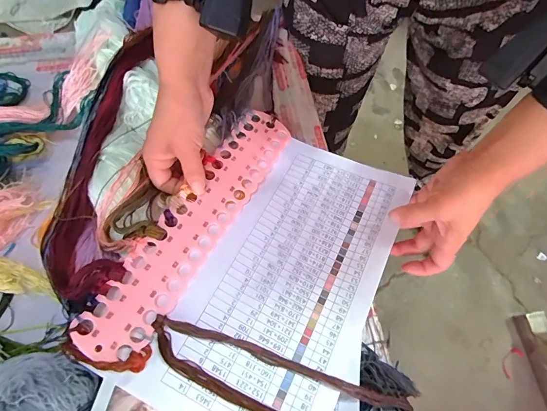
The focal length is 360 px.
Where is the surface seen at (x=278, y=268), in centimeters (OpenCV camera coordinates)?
(0.4, 6.0, 34.5)

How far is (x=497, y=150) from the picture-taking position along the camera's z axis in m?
0.297

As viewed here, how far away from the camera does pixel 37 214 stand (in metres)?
0.391

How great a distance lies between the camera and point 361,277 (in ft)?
1.112

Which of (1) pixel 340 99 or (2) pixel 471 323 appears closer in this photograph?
(1) pixel 340 99

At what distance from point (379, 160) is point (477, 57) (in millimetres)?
664

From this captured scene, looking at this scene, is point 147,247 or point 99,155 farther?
point 99,155

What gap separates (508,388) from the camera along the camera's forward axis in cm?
88.0

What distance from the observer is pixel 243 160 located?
15.30 inches

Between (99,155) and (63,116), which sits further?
(63,116)

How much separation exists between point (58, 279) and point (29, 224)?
10.2cm

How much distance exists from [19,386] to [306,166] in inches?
12.72

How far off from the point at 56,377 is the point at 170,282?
11.2cm

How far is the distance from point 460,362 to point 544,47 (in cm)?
84.8

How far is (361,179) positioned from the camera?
394 mm

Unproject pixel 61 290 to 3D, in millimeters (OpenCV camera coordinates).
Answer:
(-185, 74, 316)

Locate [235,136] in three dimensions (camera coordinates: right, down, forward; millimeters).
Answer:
(-42, -76, 400)

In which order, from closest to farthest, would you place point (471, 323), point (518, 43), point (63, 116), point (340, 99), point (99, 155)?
point (518, 43)
point (99, 155)
point (63, 116)
point (340, 99)
point (471, 323)

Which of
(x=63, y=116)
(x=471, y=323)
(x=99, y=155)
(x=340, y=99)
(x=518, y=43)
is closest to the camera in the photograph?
(x=518, y=43)

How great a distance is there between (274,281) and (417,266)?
14.7cm

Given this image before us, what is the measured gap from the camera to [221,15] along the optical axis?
26.6cm

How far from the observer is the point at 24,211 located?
38.4cm

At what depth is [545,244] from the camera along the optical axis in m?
1.048
